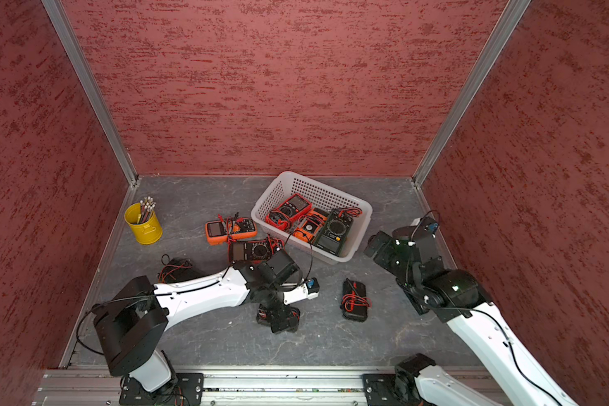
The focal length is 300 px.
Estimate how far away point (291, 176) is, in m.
1.097
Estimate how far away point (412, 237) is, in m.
0.531
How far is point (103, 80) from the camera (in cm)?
95.4
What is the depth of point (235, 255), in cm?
97.9
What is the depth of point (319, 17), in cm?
80.2
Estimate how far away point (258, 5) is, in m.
0.778
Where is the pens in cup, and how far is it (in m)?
(147, 204), 0.912 m
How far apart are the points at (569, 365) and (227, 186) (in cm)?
107.1
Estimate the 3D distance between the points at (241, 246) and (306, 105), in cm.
52.2
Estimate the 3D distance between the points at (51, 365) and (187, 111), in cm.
84.8
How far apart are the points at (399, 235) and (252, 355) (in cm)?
51.6
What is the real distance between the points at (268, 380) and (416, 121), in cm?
97.0
